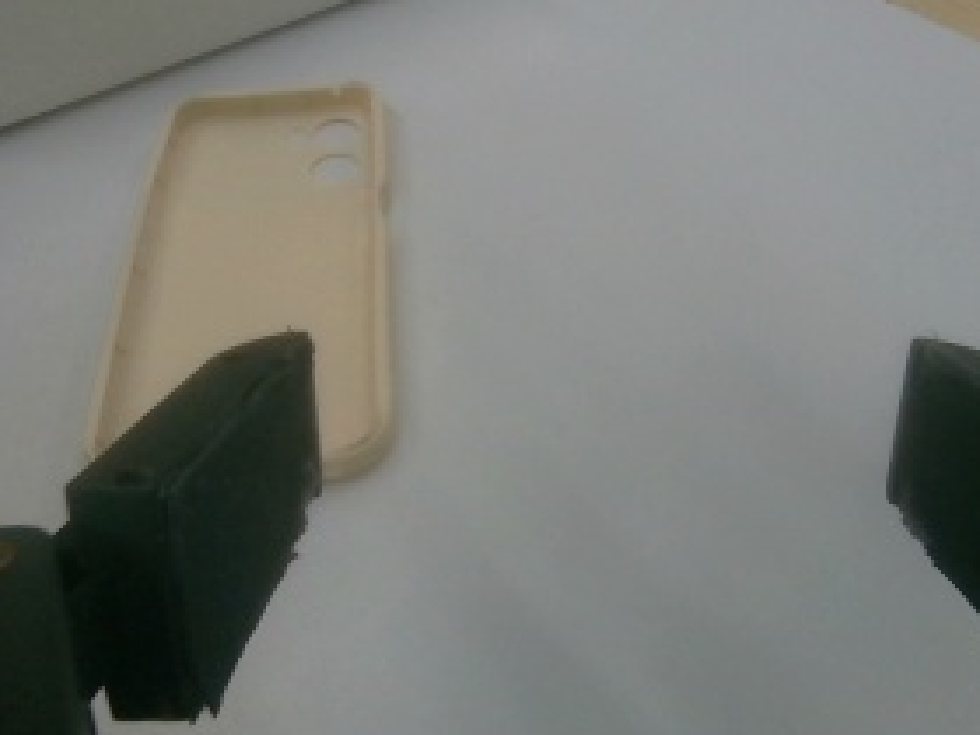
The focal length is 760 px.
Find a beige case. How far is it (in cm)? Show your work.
Pixel: (257, 271)
Opposite edges: (127, 281), (386, 281)
Size in the image = 386 - 127 = 259 px
Actual size ≈ 8.5 cm
Depth = focal length · actual size / size in the image = 760 · 8.5 / 259 = 24.9 cm
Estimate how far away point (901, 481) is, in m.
0.10
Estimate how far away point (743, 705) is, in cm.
16.9
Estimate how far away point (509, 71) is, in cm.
32.0
